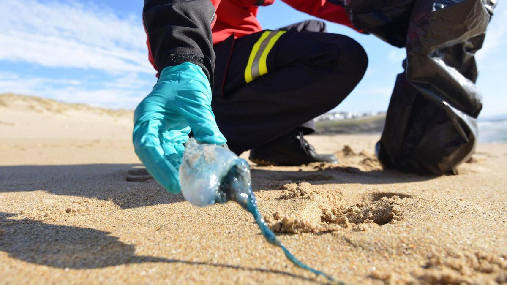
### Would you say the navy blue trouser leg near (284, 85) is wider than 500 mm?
No

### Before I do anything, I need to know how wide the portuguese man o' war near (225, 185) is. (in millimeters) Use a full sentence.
The real-world width of the portuguese man o' war near (225, 185) is close to 72 mm.

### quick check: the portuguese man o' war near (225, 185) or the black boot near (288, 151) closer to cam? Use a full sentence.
Comparing the portuguese man o' war near (225, 185) with the black boot near (288, 151), the nearer to the camera is the portuguese man o' war.

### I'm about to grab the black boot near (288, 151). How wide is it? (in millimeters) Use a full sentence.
The physical width of the black boot near (288, 151) comes out to 95 mm.

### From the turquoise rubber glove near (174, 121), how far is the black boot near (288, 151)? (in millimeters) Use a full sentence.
The segment joining the turquoise rubber glove near (174, 121) and the black boot near (288, 151) has a length of 607 mm.

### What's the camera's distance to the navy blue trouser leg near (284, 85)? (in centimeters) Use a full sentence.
The navy blue trouser leg near (284, 85) appears at a camera distance of 93.9 cm.

